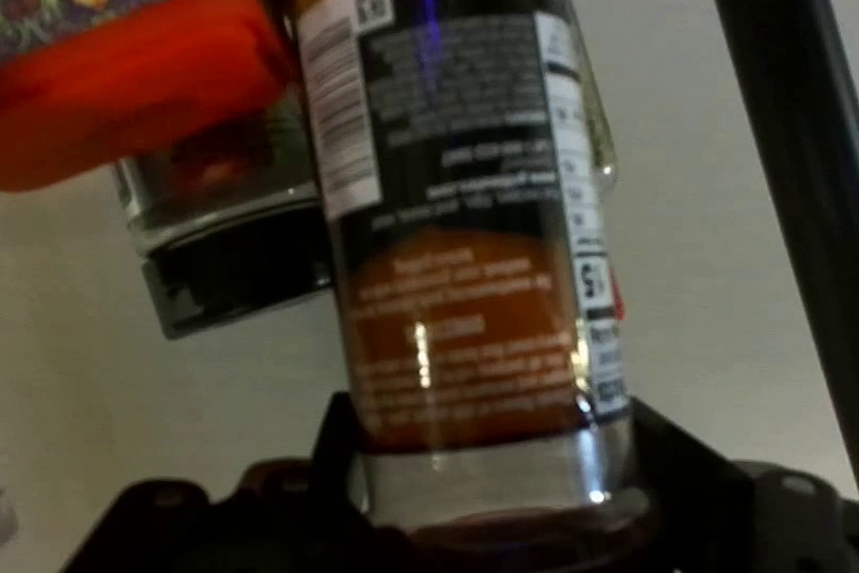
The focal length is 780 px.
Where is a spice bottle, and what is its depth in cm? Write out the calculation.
Position in the image: (458, 213)
Edges: (333, 259), (603, 221)
Span in pixels = √((603 − 333)² + (259 − 221)²) = 273 px
Physical span ≈ 4.5 cm
Depth = focal length × physical span / span in pixels = 780 × 4.5 / 273 = 12.9 cm
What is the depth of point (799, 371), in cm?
39.7
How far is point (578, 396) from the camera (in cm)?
12.3
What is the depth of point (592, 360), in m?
0.124
